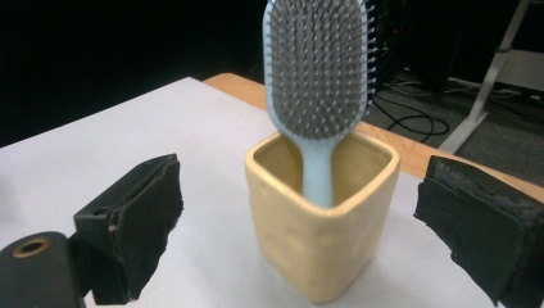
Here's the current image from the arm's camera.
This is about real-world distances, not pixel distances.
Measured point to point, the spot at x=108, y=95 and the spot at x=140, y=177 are 43.8 inches apart.
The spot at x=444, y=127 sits 58.4 inches from the camera.
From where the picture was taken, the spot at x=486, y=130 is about 56.8 inches away.
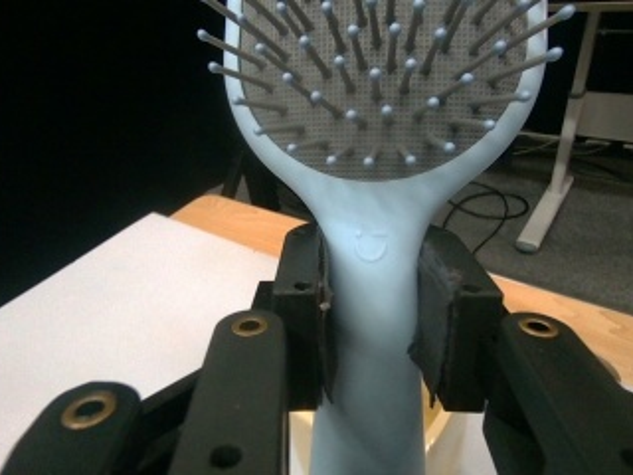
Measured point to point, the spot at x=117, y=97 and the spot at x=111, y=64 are 3.3 inches apart.
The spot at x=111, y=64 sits 44.6 inches from the camera.
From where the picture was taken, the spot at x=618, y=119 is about 54.8 inches away.
